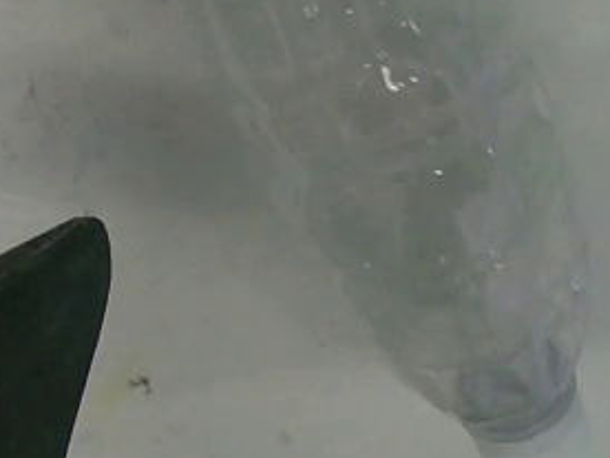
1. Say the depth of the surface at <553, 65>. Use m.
0.221 m
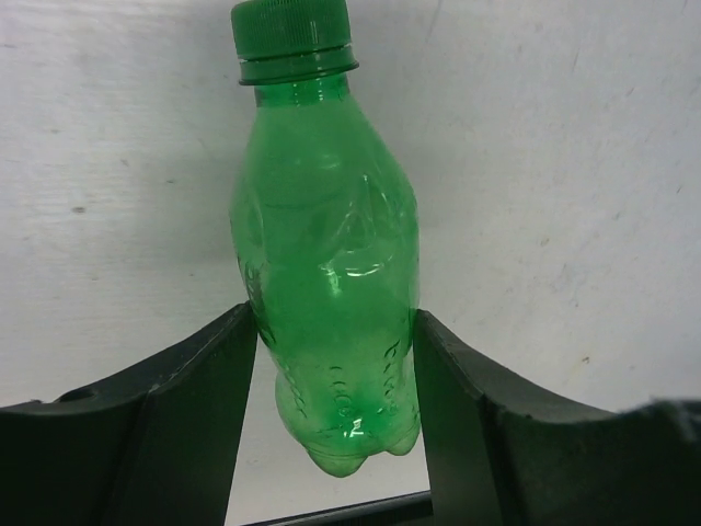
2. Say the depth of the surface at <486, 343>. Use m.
0.249 m
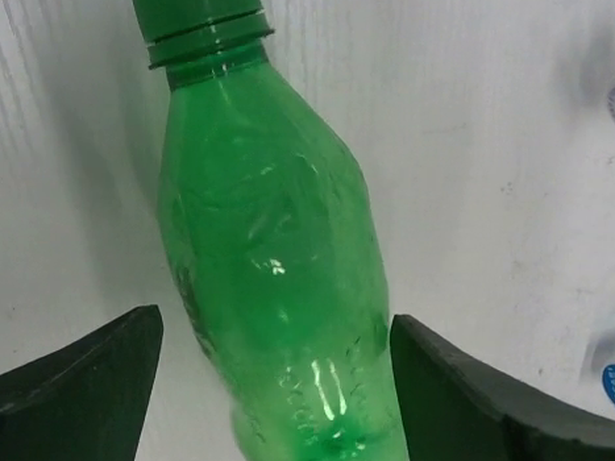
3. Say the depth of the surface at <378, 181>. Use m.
0.184 m
